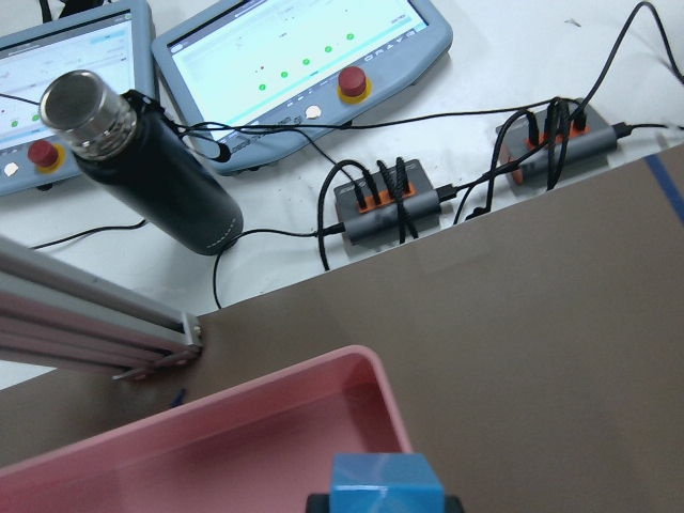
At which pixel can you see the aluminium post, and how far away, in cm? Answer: (96,322), 26.3cm
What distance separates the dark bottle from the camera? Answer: 38.1cm.
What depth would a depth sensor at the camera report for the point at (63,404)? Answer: 38.7cm.
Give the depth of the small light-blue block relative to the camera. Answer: 14.5cm.
